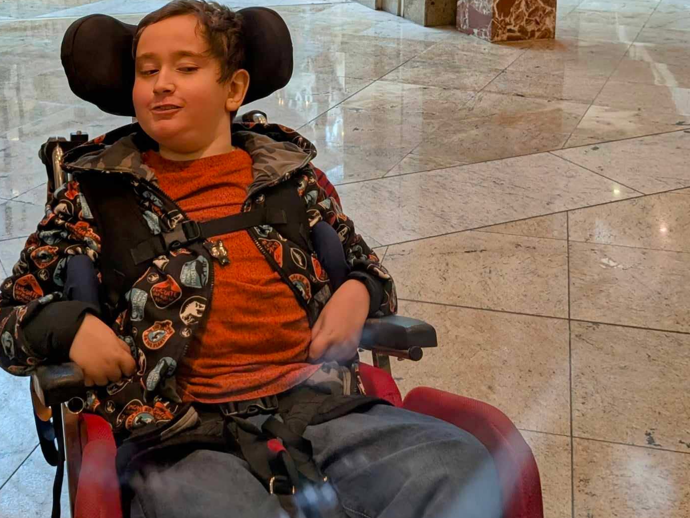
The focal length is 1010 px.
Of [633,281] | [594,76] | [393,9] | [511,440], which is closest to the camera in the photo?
[511,440]

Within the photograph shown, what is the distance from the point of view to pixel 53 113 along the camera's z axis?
5.77 m

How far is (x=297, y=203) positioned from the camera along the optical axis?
2071mm

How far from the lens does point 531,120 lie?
18.8 ft

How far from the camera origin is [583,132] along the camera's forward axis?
5520 millimetres

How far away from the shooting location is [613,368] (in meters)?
3.13

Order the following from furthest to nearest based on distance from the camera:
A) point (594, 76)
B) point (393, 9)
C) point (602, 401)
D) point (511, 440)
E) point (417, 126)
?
point (393, 9), point (594, 76), point (417, 126), point (602, 401), point (511, 440)

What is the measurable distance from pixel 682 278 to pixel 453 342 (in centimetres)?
104

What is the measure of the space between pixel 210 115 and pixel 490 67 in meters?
5.36

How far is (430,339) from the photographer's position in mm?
1946

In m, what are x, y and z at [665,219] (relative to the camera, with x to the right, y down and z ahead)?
(1.35, -0.16, 4.28)

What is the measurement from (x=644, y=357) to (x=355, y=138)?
2514 mm

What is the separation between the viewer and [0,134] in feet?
17.6

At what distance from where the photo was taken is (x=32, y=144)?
5155mm

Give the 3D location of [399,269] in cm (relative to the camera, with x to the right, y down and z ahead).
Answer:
(20, 4, 374)

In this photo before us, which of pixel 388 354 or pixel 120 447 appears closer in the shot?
pixel 120 447

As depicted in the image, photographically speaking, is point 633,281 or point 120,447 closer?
point 120,447

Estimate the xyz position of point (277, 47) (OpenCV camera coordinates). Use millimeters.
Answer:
(-141, -442, 2117)

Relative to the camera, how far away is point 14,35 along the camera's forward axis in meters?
8.00

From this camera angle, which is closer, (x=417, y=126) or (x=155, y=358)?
(x=155, y=358)

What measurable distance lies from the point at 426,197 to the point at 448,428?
2844mm

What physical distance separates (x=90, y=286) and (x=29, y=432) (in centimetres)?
106

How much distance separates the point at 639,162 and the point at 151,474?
389 cm
